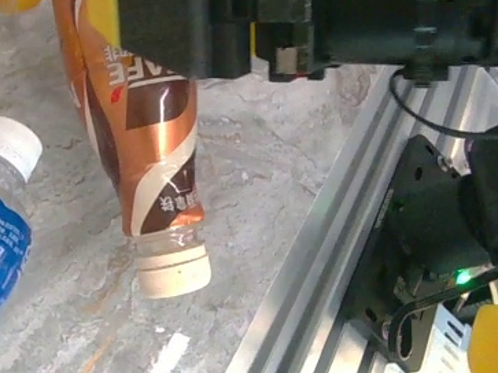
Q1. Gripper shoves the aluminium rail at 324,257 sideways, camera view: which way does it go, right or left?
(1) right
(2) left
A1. 1

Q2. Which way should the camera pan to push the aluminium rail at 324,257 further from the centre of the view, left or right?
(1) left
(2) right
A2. 1

